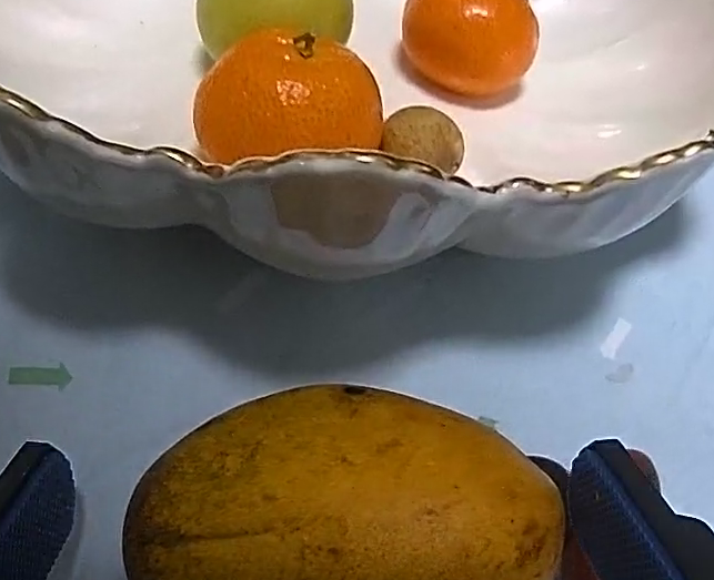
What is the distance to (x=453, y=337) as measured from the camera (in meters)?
0.165

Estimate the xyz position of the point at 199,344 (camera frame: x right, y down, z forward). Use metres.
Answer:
(-0.036, 0.013, 0.154)

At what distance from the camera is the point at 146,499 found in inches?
4.33

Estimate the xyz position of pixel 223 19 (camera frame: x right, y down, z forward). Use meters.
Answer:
(-0.038, -0.078, 0.183)

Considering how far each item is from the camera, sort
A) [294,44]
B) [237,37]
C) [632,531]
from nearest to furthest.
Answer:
[632,531]
[294,44]
[237,37]

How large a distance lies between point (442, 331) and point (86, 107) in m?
0.122

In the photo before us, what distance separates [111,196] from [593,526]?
0.101m

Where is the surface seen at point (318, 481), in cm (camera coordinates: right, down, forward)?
(-0.6, 3.0, 10.4)

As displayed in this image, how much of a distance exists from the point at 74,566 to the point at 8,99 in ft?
0.284

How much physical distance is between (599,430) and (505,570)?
0.065 m

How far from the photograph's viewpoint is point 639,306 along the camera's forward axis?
0.180m

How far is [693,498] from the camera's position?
14.3 centimetres

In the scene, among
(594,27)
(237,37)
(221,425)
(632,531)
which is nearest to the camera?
(632,531)

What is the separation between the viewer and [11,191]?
17.4 centimetres

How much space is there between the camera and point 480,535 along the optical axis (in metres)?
0.100

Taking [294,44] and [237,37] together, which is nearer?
[294,44]

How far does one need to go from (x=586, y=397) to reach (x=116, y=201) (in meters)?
0.116

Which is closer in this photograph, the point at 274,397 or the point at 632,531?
the point at 632,531

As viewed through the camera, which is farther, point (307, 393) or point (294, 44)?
point (294, 44)

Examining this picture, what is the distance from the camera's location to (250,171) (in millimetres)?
99

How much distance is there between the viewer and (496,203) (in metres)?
0.112

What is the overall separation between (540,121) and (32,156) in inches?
6.45

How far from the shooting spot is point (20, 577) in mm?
87
